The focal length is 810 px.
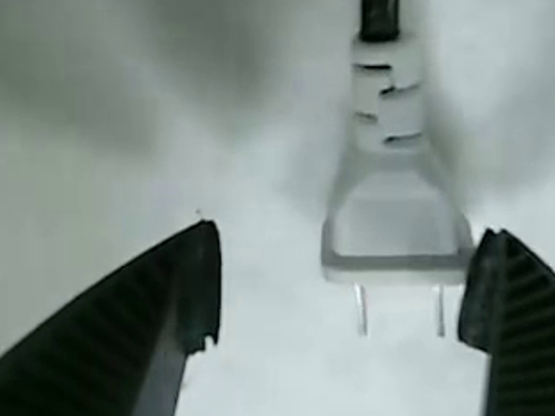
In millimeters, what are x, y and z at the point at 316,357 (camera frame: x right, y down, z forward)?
(8, 29, 160)

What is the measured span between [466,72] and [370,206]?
1.01 inches

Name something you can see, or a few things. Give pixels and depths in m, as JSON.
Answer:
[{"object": "two-prong plug", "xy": [393, 208], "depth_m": 0.129}]

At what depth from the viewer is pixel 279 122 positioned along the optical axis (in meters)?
0.13

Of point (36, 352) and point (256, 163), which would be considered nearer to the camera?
point (36, 352)

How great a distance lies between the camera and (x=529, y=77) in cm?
12.0

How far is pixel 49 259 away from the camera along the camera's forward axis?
0.493ft

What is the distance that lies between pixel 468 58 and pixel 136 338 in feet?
0.20

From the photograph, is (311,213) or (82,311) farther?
(311,213)

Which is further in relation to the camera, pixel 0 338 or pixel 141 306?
pixel 0 338

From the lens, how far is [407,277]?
0.13 meters

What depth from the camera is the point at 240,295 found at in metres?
0.15

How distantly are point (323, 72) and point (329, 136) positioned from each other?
1.2 cm

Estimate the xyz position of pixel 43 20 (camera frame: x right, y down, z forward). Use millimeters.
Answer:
(-36, -28, 120)

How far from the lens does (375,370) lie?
161 mm

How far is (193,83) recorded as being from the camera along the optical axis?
0.12 metres

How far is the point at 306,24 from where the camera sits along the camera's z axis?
117mm

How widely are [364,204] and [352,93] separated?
0.71 inches
